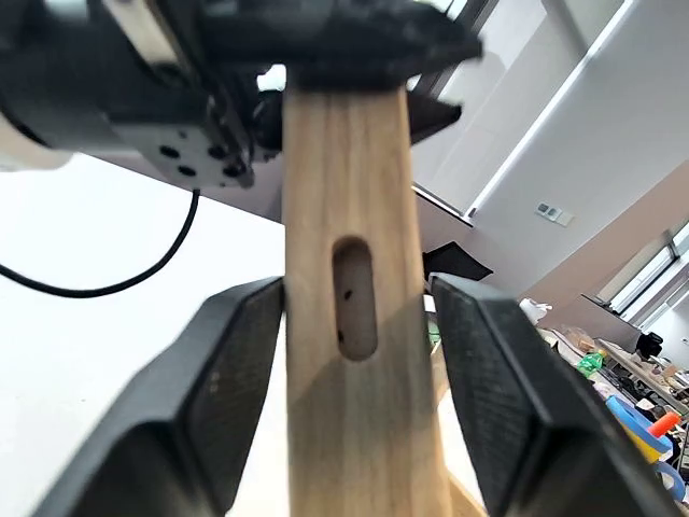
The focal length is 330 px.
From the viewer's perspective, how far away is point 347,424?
0.088 meters

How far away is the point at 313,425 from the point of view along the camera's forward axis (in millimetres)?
88

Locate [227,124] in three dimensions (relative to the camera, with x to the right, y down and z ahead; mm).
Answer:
(-45, -55, 121)

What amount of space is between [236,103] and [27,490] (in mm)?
285

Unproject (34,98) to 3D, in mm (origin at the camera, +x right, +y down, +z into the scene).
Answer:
(-122, -68, 124)

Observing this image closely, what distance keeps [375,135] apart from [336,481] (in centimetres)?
10.3

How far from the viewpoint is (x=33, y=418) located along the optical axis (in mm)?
247

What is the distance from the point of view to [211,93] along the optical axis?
0.115 metres

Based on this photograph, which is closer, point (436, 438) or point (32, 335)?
point (436, 438)

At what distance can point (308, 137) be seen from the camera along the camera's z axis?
0.107 metres

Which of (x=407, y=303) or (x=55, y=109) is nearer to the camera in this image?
(x=407, y=303)

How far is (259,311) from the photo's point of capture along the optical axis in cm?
7.8

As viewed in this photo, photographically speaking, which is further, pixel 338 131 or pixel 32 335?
pixel 32 335

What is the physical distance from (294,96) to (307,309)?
7.5 centimetres

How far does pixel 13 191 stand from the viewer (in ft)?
1.414

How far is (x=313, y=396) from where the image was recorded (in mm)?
89
